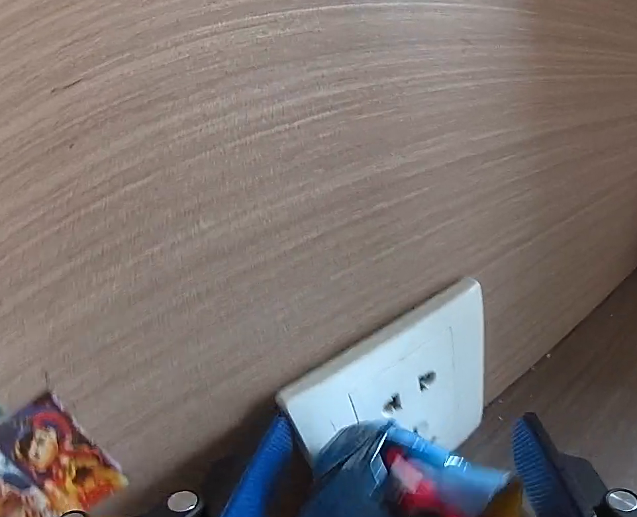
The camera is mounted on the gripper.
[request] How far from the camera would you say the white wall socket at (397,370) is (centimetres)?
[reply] 13.4 centimetres
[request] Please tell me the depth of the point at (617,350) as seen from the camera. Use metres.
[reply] 0.190 metres
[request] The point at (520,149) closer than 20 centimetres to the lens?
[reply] yes
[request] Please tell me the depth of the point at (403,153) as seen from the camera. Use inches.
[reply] 4.8 inches
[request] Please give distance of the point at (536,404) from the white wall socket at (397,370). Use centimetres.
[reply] 10.2 centimetres
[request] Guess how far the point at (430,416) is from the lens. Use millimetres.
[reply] 150 millimetres
